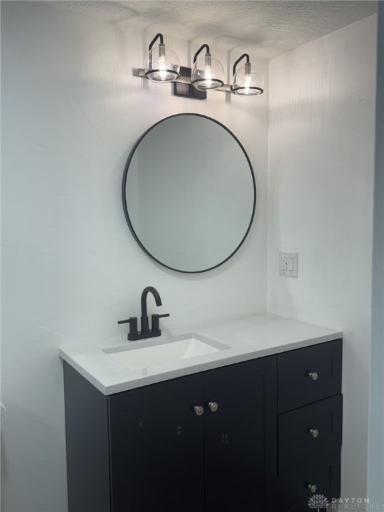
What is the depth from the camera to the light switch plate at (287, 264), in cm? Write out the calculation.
Opposite edges: (288, 251), (288, 277)
Real size across the line of sight ≈ 13.1 cm
Size in pixels = 277 - 251 = 26 px
Focal length ≈ 420 px
Distance from the camera = focal length × real size / size in pixels = 420 × 13.1 / 26 = 211.6 cm
